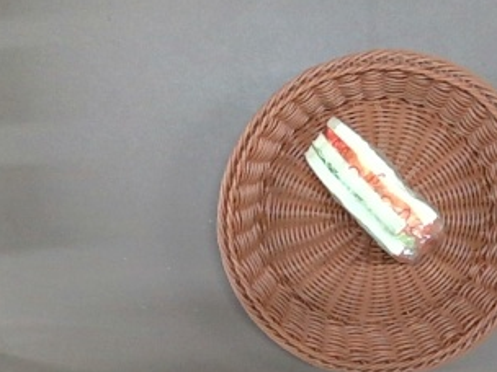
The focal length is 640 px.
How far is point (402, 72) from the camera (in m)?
0.548
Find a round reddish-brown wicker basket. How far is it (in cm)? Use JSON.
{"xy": [273, 273], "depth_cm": 61.9}
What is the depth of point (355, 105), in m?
0.588
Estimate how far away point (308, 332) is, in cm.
61.0
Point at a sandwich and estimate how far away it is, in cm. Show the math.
Pixel: (371, 190)
Edges: (348, 212), (392, 168)
Apparent size = √((392 − 348)² + (212 − 168)²) = 62 px
Physical size ≈ 5.1 cm
Distance from the camera = focal length × physical size / apparent size = 640 × 5.1 / 62 = 52.6 cm
